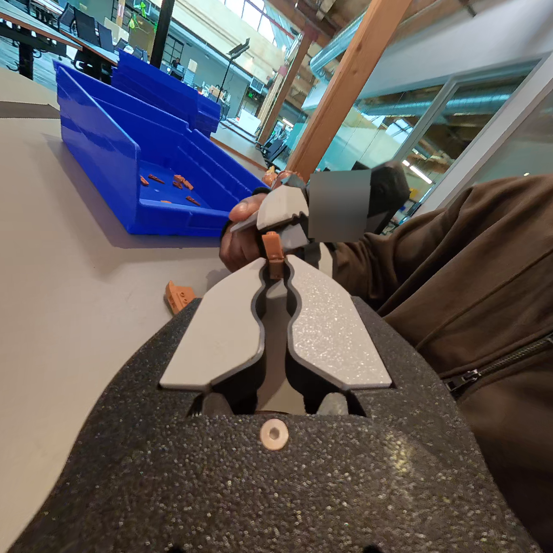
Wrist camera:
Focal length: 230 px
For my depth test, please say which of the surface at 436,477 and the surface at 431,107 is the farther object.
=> The surface at 431,107
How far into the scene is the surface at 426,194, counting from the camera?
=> 2.28 m
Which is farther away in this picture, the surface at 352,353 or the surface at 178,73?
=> The surface at 178,73
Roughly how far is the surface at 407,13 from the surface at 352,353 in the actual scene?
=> 5.63 m
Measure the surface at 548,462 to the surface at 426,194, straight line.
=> 2.64 m
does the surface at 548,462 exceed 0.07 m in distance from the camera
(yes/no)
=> Yes
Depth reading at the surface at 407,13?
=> 3.51 m
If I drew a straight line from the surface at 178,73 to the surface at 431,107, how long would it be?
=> 4.87 m
